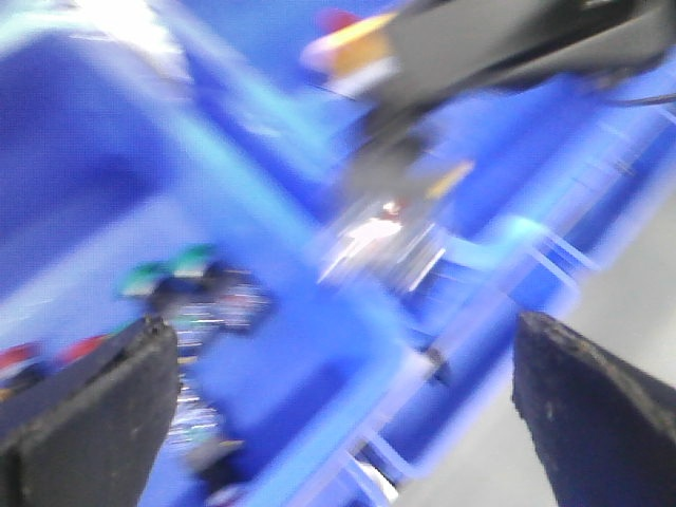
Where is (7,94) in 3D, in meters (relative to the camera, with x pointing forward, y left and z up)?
(0.344, 0.218, 0.089)

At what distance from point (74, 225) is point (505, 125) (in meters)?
0.427

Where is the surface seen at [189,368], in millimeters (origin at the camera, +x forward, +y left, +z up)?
(383, 110, -102)

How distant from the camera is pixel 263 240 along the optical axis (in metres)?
0.341

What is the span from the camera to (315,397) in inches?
15.62

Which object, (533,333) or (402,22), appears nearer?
(533,333)

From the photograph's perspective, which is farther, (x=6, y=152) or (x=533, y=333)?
(x=6, y=152)

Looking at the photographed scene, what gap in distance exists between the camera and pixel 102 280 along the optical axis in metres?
0.433

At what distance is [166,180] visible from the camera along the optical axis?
43.2 cm

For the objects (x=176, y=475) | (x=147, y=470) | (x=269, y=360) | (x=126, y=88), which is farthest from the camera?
(x=269, y=360)

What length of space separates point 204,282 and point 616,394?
0.363 metres

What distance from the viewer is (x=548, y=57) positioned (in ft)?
0.494

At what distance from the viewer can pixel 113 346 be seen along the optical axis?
0.085 m

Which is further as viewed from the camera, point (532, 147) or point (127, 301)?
point (532, 147)

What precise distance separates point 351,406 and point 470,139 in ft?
1.156

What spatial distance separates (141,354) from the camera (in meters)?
0.086

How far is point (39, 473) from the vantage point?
62mm

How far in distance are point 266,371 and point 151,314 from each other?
99mm

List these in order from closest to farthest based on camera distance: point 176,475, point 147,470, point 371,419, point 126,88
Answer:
point 147,470, point 371,419, point 126,88, point 176,475

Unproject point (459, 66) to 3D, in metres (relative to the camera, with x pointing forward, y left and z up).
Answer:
(0.175, -0.041, 0.055)

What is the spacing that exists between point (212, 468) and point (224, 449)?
0.015 m

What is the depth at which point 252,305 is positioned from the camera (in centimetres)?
39.9

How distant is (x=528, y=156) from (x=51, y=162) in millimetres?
432
